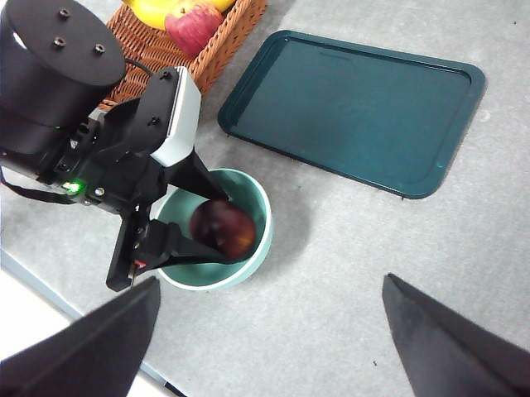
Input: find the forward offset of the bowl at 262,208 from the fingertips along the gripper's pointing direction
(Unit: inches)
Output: 8.3 in
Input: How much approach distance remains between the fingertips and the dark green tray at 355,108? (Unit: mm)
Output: 316 mm
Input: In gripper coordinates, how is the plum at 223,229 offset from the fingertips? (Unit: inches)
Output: left: 1.7 in, then down: 2.9 in, then forward: 7.6 in
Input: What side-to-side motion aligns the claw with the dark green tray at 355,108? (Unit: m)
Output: right: 0.092 m
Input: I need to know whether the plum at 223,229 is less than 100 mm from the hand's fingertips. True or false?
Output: false
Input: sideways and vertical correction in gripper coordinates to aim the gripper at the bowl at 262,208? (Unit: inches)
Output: left: 0.3 in, then down: 2.4 in
